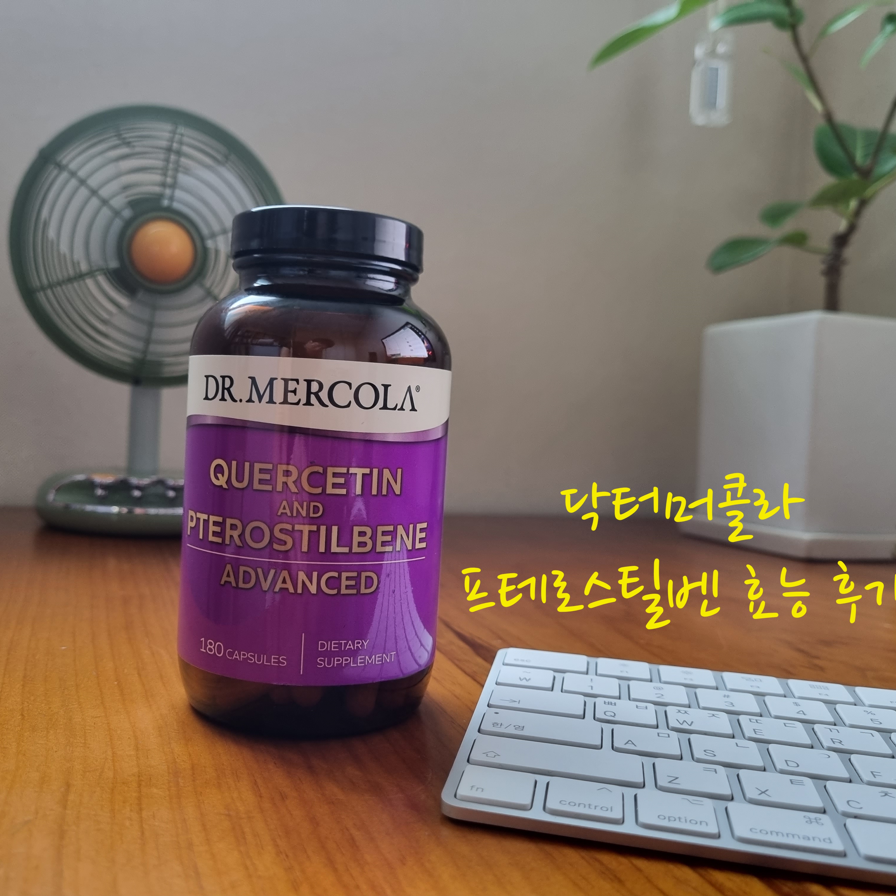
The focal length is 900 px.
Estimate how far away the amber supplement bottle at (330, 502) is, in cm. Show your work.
Edges: (330, 208), (297, 736)
Real span ≈ 15.6 cm
Span in the image = √((330 − 297)² + (736 − 208)²) = 529 px
Depth = focal length × real span ÷ span in the image = 900 × 15.6 ÷ 529 = 26.5 cm
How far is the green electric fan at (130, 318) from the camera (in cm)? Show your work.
Edges: (174, 109), (49, 525)
Real span ≈ 29.1 cm
Span in the image = √((174 − 49)² + (525 − 109)²) = 434 px
Depth = focal length × real span ÷ span in the image = 900 × 29.1 ÷ 434 = 60.3 cm
